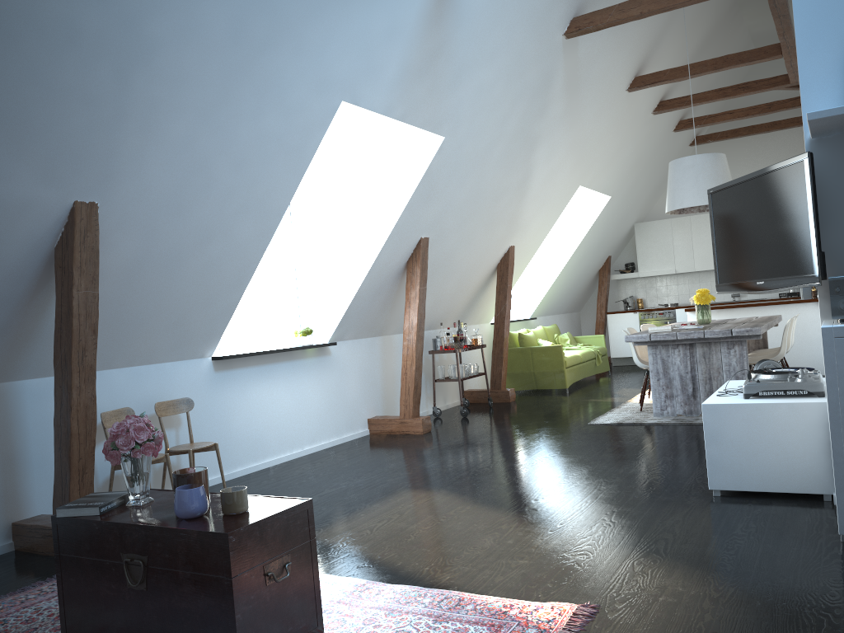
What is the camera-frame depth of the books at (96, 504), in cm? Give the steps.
Opposite edges: (57, 507), (125, 504)
Physical size across the view ≈ 26.0 cm
Apparent size = √((125 - 57)² + (507 - 504)²) = 68 px
Focal length ≈ 730 px
Depth = focal length · physical size / apparent size = 730 · 26.0 / 68 = 279.1 cm
